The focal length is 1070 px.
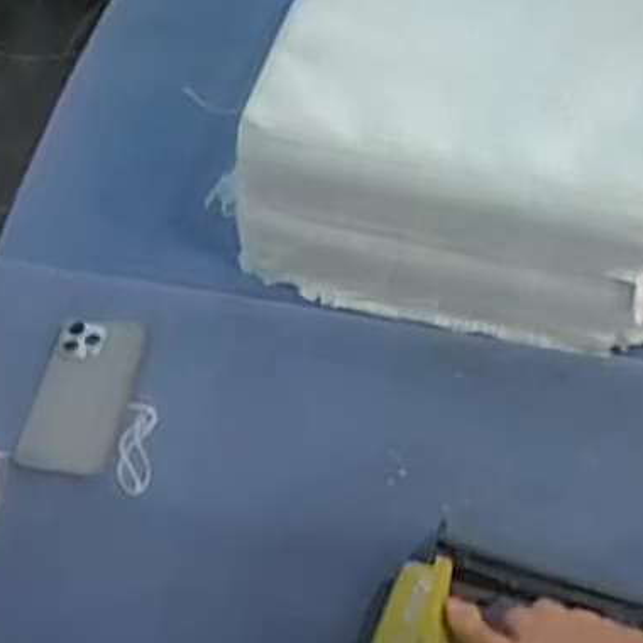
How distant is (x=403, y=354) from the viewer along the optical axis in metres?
0.983

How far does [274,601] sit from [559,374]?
0.330 meters

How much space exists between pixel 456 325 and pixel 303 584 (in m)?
0.326

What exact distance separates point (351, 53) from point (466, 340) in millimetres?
295

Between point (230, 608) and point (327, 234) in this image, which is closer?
point (230, 608)

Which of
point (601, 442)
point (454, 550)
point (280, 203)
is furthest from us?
point (280, 203)

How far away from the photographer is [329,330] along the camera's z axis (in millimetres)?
1022

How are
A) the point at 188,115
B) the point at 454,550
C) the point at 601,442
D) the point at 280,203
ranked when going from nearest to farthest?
the point at 454,550 < the point at 601,442 < the point at 280,203 < the point at 188,115

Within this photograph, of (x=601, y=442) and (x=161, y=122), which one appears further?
(x=161, y=122)

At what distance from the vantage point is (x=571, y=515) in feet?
2.898

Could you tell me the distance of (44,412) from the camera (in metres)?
0.994

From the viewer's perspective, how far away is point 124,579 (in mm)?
881

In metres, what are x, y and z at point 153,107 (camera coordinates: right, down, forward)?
(-0.212, -0.268, 1.381)

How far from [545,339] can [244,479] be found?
1.113 ft

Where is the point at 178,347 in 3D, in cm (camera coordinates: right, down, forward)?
(-13.7, 2.6, 102.6)

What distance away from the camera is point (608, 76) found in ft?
3.591

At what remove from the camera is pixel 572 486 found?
90.2cm

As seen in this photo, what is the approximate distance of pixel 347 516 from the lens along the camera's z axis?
0.900 metres

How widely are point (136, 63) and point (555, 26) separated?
539 millimetres

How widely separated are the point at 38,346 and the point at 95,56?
438 mm

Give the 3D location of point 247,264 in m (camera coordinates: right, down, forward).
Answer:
(-0.076, -0.058, 1.116)

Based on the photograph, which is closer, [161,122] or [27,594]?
[27,594]

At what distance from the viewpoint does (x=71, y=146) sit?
1378mm
